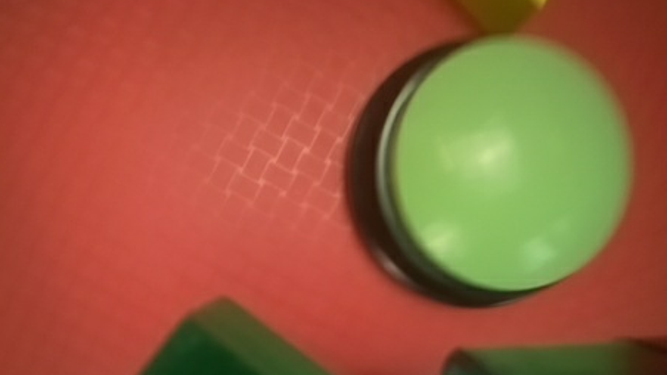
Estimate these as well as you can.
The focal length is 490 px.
What's the range from the camera to the green button at pixel (508,161)?
About 12.6 centimetres.
Teleop here, how wide is the green button at pixel (508,161) so I can set the jaws?
About 6.9 centimetres.
